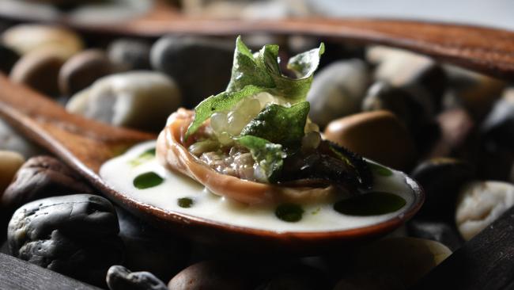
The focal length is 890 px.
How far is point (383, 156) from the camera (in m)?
0.213
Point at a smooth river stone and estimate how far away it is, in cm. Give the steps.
Location: (68, 236)
Edge pixels: (9, 225), (122, 246)
Span in the image = sqrt((122 - 9)^2 + (246 - 225)^2) = 115 px
Physical span ≈ 2.3 cm
Distance = focal length * physical span / span in the image = 890 * 2.3 / 115 = 17.8 cm
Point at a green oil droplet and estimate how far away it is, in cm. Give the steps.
Location: (370, 204)
Edge pixels: (334, 207), (405, 201)
Span in the image = sqrt((405 - 334)^2 + (207 - 201)^2) = 71 px
Physical span ≈ 1.4 cm
Distance = focal length * physical span / span in the image = 890 * 1.4 / 71 = 17.5 cm
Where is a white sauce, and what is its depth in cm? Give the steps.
Location: (230, 207)
Edge pixels: (100, 174), (408, 207)
Span in the image = sqrt((408 - 100)^2 + (207 - 174)^2) = 310 px
Physical span ≈ 6.0 cm
Distance = focal length * physical span / span in the image = 890 * 6.0 / 310 = 17.2 cm
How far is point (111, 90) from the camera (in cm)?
25.2
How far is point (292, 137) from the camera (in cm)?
17.0
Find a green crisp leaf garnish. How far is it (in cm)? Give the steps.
Location: (260, 79)
Edge pixels: (195, 108), (323, 51)
Span in the image = sqrt((323 - 195)^2 + (108 - 51)^2) = 140 px
Physical span ≈ 2.8 cm
Distance = focal length * physical span / span in the image = 890 * 2.8 / 140 = 17.8 cm
